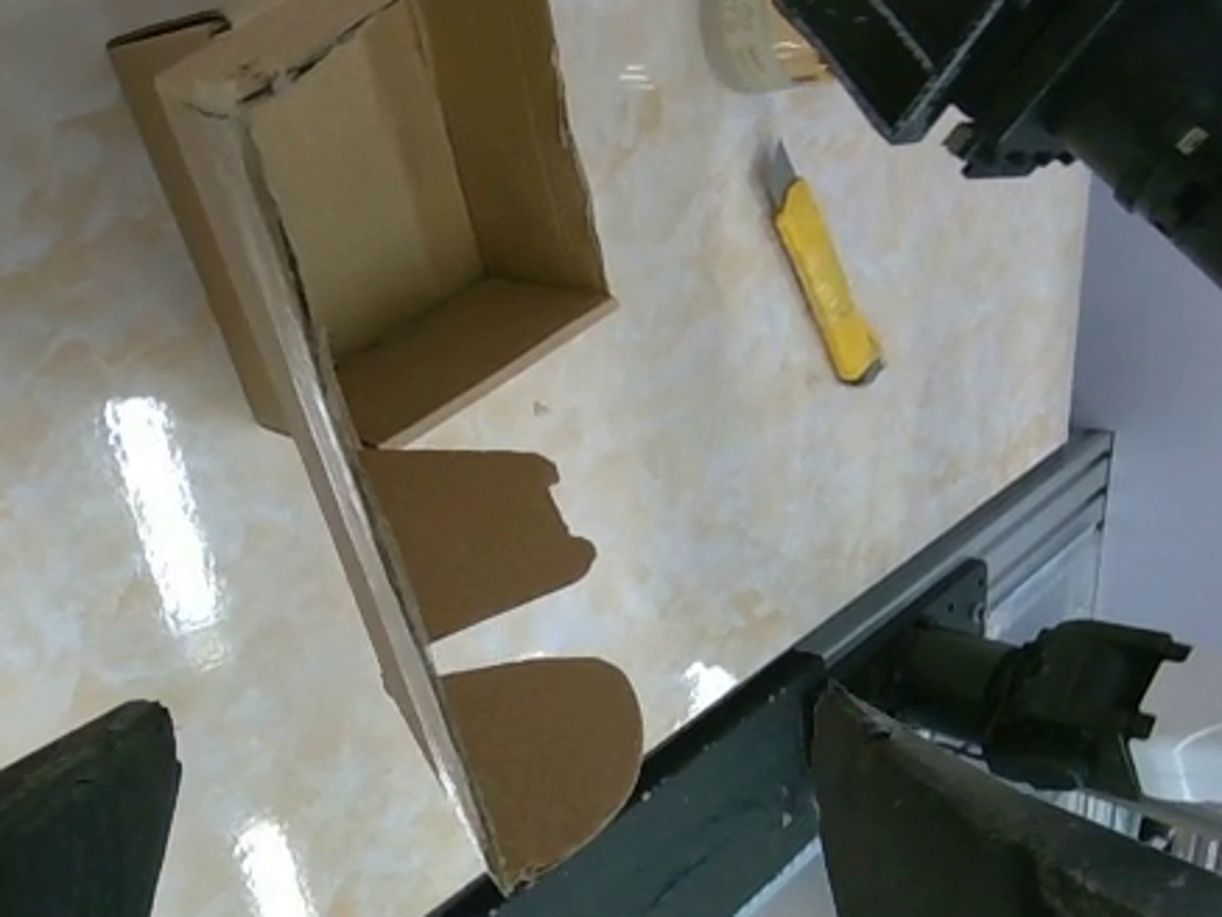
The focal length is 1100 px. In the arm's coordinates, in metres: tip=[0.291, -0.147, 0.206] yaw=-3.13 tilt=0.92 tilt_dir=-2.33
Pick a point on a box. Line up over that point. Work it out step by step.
Box: at (359, 138)
Going straight down, the gripper lands at: (4, 524)
Offset right in the image ~ 0.116 m
Offset up in the image ~ 0.104 m
Image right, in the arm's axes = (cos(yaw), sin(yaw)) = (cos(-3.13), sin(-3.13)) = (-1.000, -0.012)
Image up, in the arm's axes = (-sin(yaw), cos(yaw)) = (0.012, -1.000)
Move = offset right * image right + offset up * image up = 0.116 * (-1.000, -0.012) + 0.104 * (0.012, -1.000) = (-0.115, -0.105) m
Target = tip + move = (0.291, -0.147) + (-0.115, -0.105) = (0.176, -0.252) m
Distance to move = sqrt((-0.115)**2 + (-0.105)**2) = 0.156 m
Lined up to begin with (within 0.02 m)? 0.156 >= 0.02, so no
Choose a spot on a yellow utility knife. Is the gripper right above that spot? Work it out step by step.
Yellow utility knife: at (854, 353)
Going straight down, the gripper lands at: (4, 524)
Offset right in the image ~ 0.405 m
Offset up in the image ~ 0.027 m
Image right, in the arm's axes = (cos(yaw), sin(yaw)) = (cos(-3.13), sin(-3.13)) = (-1.000, -0.012)
Image up, in the arm's axes = (-sin(yaw), cos(yaw)) = (0.012, -1.000)
Move = offset right * image right + offset up * image up = 0.405 * (-1.000, -0.012) + 0.027 * (0.012, -1.000) = (-0.405, -0.032) m
Target = tip + move = (0.291, -0.147) + (-0.405, -0.032) = (-0.114, -0.179) m
Distance to move = sqrt((-0.405)**2 + (-0.032)**2) = 0.406 m
Lined up (within 0.02 m)? 0.406 >= 0.02, so no
